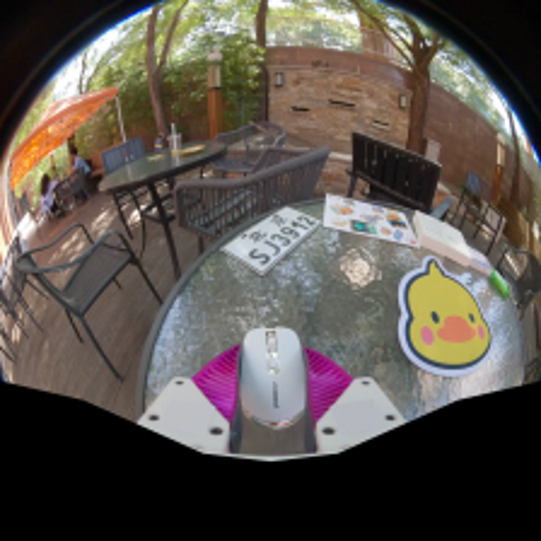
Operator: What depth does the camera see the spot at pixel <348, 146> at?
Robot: I'd estimate 310 cm.
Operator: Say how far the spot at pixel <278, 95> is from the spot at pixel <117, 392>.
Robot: Estimated: 435 cm.
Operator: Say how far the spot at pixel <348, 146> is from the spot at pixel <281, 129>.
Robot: Somewhere around 223 cm.
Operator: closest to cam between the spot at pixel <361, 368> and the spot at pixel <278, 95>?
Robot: The spot at pixel <361, 368> is closer.
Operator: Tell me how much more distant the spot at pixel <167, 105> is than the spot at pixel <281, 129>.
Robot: About 113 cm.
